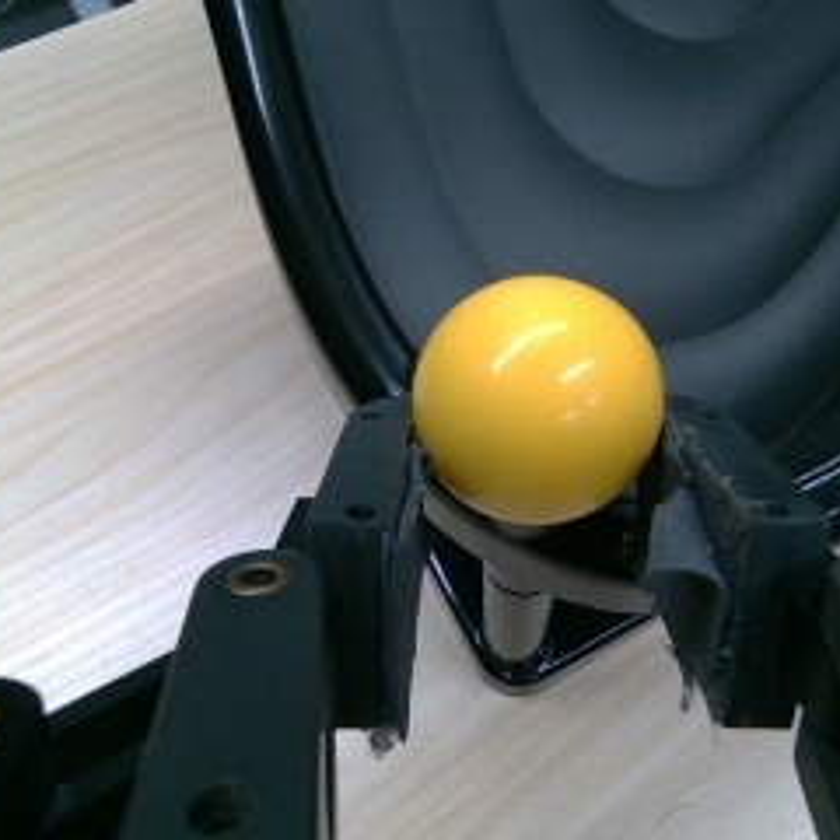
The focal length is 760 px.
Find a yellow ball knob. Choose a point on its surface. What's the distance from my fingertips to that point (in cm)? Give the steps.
Where the fingertips would meet: pixel (537, 464), depth ≈ 11.2 cm
Yellow ball knob: pixel (537, 383), depth ≈ 8.3 cm
Ahead = object depth - fingertip depth = 8.3 - 11.2 = -2.9 cm
Right of the fingertips ≈ -0.3 cm
Down from the fingertips ≈ -1.1 cm
Distance = √(ahead² + right² + down²) = √((-2.9)² + (-0.3)² + (-1.1)²) = 3.1 cm
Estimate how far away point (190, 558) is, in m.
0.228
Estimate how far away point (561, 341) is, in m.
0.084
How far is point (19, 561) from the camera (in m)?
0.230
